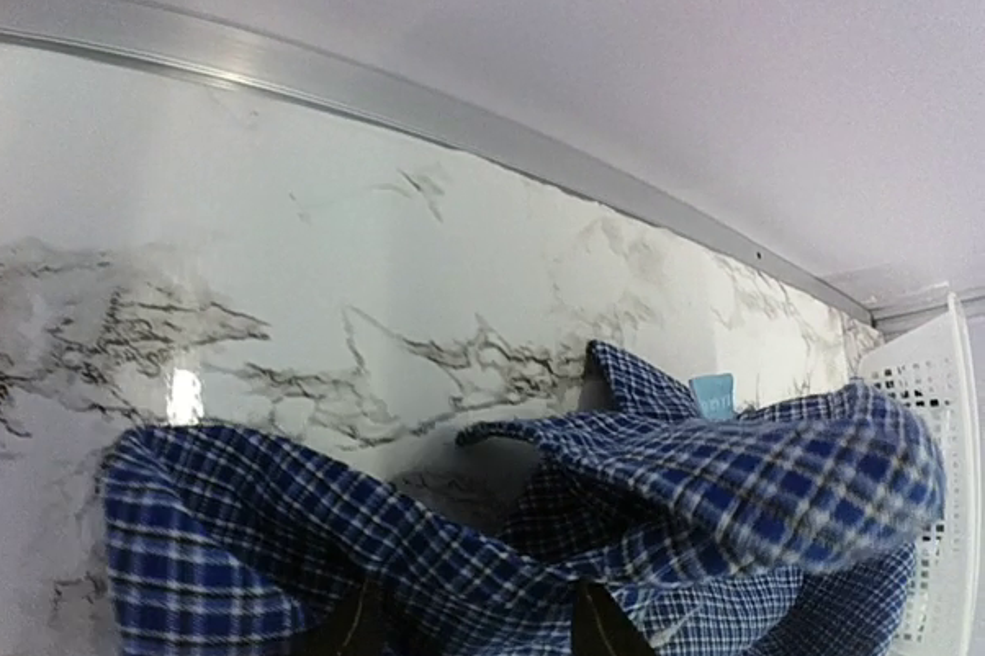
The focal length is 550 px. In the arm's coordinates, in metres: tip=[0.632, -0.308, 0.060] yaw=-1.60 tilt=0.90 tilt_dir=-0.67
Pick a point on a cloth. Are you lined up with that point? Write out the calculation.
Cloth: pixel (256, 525)
Where the gripper would land if lowered vertically: (476, 612)
Gap right in the image ≈ -0.030 m
Gap up in the image ≈ 0.014 m
Image right, in the arm's axes = (cos(yaw), sin(yaw)) = (cos(-1.60), sin(-1.60)) = (-0.029, -1.000)
Image up, in the arm's axes = (-sin(yaw), cos(yaw)) = (1.000, -0.029)
Move = gap right * image right + gap up * image up = -0.030 * (-0.029, -1.000) + 0.014 * (1.000, -0.029) = (0.015, 0.030) m
Target = tip + move = (0.632, -0.308) + (0.015, 0.030) = (0.647, -0.278) m
Distance to move = sqrt(0.015^2 + 0.030^2) = 0.034 m
Lined up (within 0.02 m)? 0.034 >= 0.02, so no
